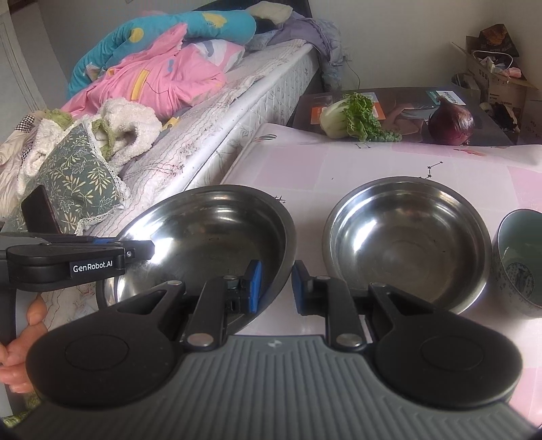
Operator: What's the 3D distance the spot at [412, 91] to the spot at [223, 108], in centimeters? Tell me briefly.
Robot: The 3D distance between the spot at [412, 91] and the spot at [223, 108] comes to 54.2 centimeters.
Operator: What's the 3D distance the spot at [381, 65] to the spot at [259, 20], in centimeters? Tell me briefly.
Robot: The 3D distance between the spot at [381, 65] and the spot at [259, 20] comes to 83.5 centimeters.
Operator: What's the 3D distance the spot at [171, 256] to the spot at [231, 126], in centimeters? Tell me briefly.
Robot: The 3D distance between the spot at [171, 256] and the spot at [231, 126] comes to 44.9 centimeters.
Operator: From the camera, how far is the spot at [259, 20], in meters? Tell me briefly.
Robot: From the viewpoint of this photo, the spot at [259, 20] is 1.215 meters away.
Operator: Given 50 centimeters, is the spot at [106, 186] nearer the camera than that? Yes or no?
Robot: yes
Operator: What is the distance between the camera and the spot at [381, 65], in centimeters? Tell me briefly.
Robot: From where the picture was taken, the spot at [381, 65] is about 139.1 centimeters away.
